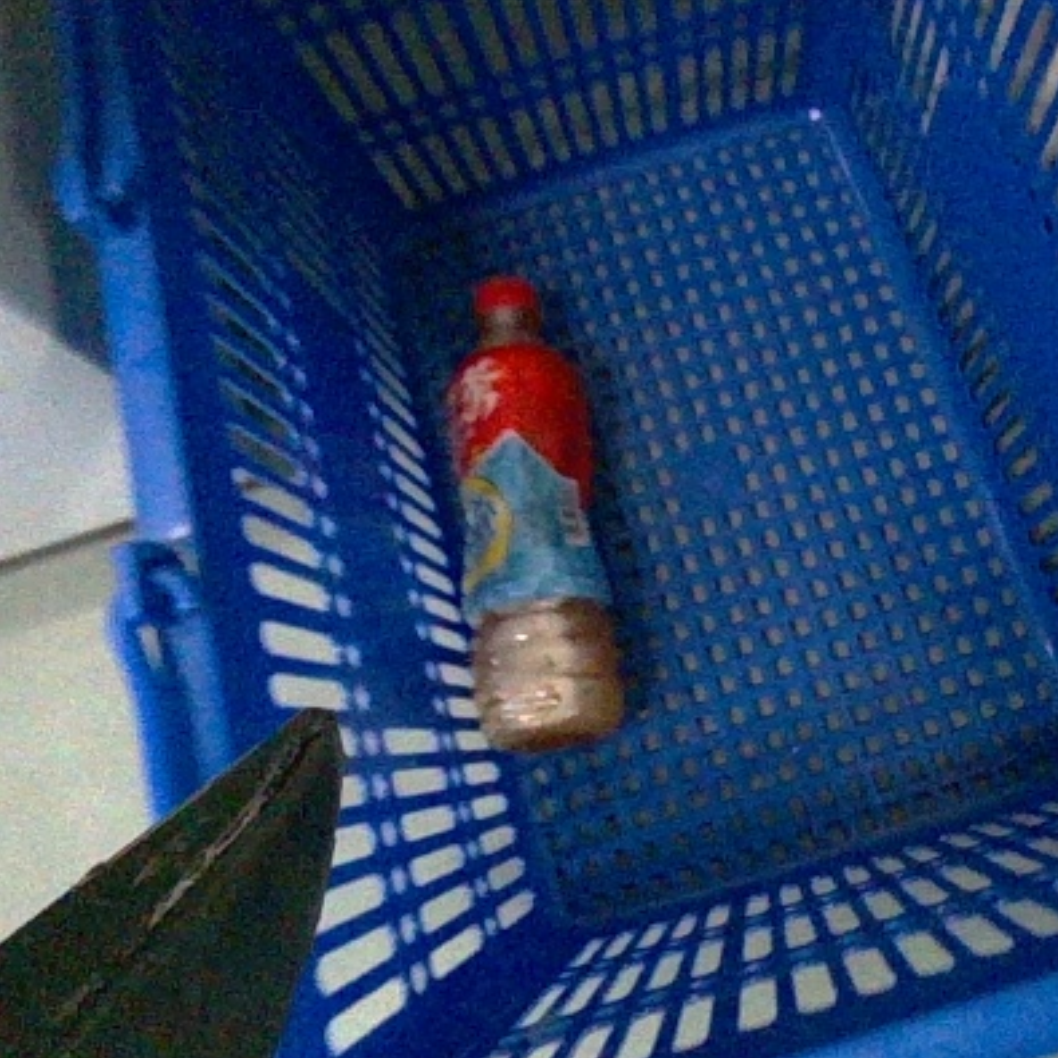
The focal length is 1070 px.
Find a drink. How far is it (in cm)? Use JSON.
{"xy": [547, 662], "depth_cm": 44.9}
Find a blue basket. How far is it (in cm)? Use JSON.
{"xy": [1021, 459], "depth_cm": 48.8}
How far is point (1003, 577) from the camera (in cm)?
50.7
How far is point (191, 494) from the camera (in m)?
0.301
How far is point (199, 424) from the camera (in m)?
0.318
